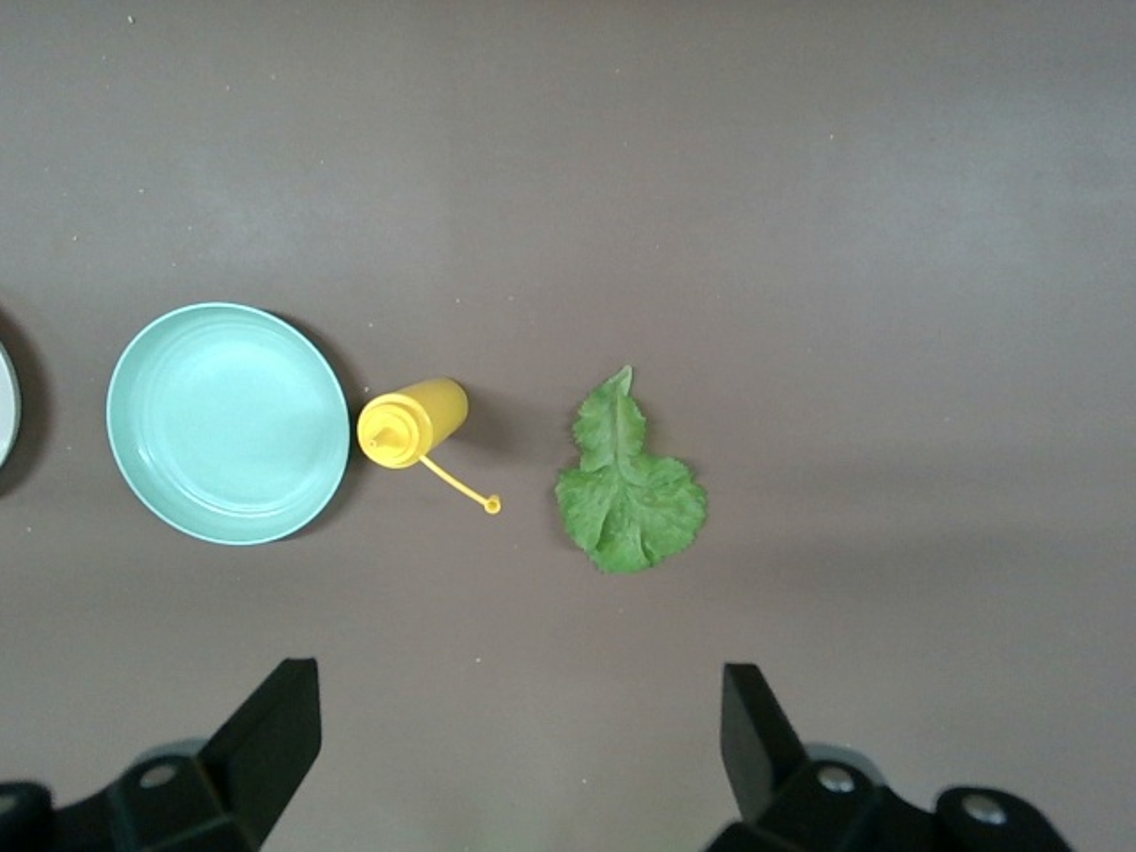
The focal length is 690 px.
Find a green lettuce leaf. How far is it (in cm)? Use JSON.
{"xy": [632, 504], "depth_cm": 56.6}
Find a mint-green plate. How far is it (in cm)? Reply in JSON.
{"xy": [226, 407], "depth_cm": 56.5}
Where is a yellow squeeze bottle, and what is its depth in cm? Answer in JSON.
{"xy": [409, 421], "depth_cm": 41.8}
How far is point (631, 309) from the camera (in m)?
0.548
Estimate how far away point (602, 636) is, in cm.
59.7
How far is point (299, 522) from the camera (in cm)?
56.2
